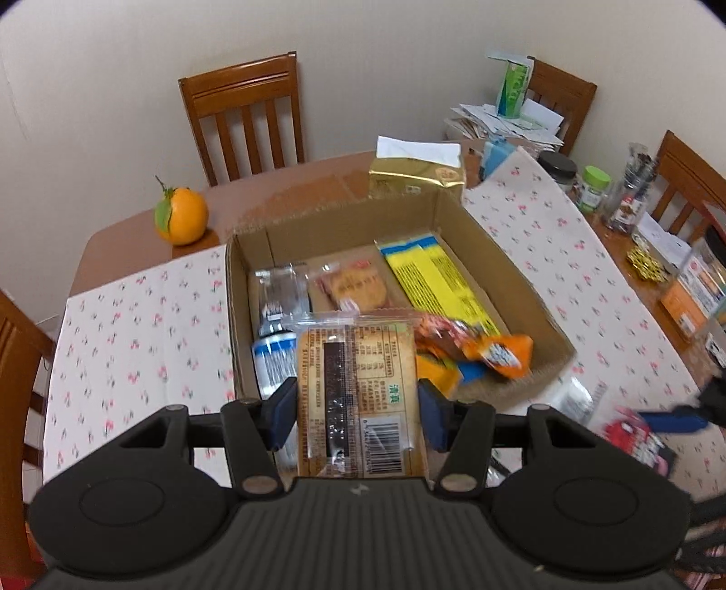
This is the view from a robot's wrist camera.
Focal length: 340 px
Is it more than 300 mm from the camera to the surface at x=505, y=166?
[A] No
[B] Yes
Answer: B
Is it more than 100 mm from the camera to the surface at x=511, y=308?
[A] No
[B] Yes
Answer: B
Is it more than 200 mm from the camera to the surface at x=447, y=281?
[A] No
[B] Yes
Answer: B
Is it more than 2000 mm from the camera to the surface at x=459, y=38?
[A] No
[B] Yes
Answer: A
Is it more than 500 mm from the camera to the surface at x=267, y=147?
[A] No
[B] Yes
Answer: B
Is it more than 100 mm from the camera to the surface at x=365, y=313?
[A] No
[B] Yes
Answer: B
